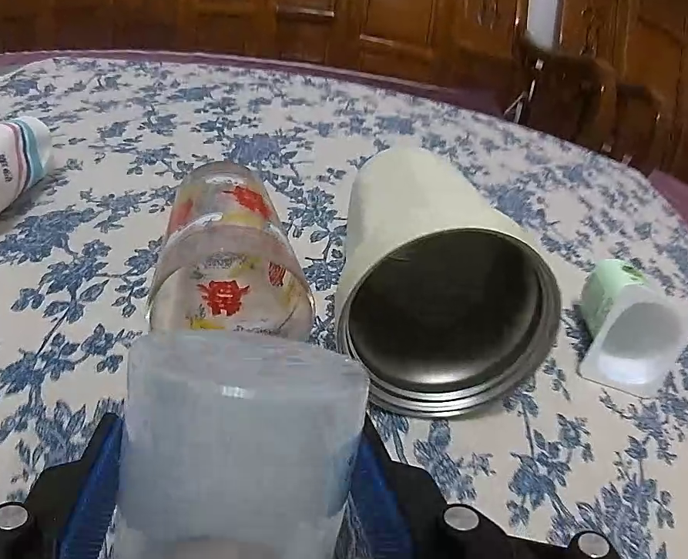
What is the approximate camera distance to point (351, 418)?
96 mm

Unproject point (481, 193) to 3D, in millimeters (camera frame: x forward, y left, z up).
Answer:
(409, -125, 76)

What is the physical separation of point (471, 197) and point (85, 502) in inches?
6.91

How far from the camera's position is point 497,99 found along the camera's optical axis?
46.38 inches

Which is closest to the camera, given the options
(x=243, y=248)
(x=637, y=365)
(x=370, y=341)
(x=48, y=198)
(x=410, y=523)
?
(x=410, y=523)

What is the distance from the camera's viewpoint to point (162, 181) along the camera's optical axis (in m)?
0.321

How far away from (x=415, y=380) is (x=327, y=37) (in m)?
1.176

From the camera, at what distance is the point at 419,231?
0.157 metres

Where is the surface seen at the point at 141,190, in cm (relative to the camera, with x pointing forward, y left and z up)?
(30.8, 14.0, 6.5)

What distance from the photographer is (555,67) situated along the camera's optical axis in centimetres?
85.5

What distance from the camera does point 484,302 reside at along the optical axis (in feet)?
0.704

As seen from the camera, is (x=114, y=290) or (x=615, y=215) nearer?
(x=114, y=290)

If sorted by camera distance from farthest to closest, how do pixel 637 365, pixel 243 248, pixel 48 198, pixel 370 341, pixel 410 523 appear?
pixel 48 198
pixel 637 365
pixel 370 341
pixel 243 248
pixel 410 523

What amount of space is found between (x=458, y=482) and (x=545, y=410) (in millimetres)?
71

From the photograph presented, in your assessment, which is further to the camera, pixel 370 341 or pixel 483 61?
pixel 483 61

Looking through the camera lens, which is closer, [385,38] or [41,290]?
[41,290]

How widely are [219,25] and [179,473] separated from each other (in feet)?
4.350

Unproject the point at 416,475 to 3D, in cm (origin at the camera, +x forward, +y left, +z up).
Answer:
(9.3, -1.7, -4.0)

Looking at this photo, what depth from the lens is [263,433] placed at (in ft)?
0.278

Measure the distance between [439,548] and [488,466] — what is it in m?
0.129

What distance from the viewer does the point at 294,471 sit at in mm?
86

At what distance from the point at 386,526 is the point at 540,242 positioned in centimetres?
32.3

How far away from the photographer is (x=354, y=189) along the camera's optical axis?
0.844 ft
